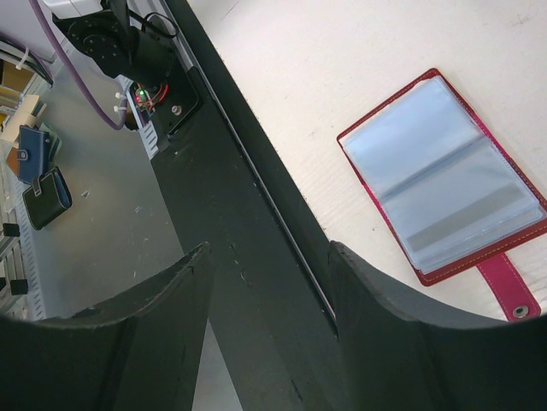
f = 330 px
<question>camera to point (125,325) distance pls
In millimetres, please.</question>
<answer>62 mm</answer>
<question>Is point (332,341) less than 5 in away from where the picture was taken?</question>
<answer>no</answer>
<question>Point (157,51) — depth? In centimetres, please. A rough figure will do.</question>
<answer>43 cm</answer>
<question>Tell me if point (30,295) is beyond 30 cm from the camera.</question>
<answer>yes</answer>
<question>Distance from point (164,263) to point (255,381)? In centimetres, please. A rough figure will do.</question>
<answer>18 cm</answer>
